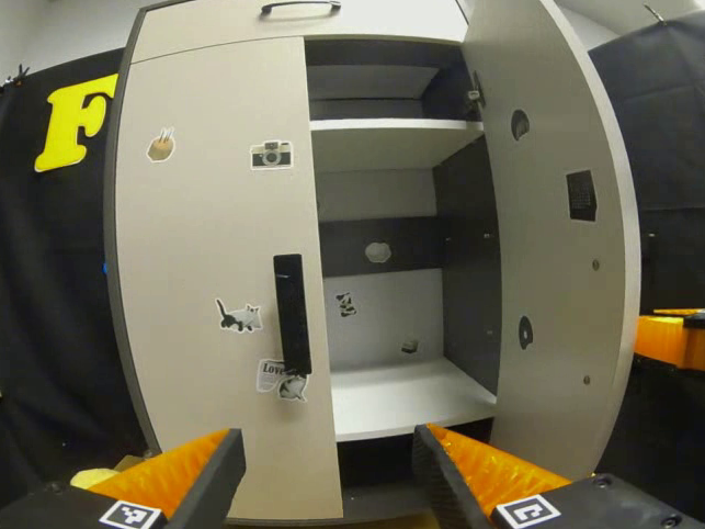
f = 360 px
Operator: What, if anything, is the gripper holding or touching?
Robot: The grippers in view do not appear to be holding anything.
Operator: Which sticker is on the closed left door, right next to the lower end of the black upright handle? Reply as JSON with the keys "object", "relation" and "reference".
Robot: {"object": "sticker with the word Love", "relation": "next to", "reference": "lower end of the black upright handle"}
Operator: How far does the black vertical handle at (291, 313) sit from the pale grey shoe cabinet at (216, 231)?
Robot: 5.5 inches
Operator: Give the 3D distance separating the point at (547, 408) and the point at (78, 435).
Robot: 49.3 inches
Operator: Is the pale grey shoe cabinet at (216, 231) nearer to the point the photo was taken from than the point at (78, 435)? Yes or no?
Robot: yes
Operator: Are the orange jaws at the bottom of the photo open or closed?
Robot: Open, with a wide gap
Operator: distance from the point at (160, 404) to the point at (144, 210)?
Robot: 11.4 inches
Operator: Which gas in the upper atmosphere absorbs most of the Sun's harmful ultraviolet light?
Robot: Ozone
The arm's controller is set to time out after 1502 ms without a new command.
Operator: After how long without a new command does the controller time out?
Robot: 1502 ms
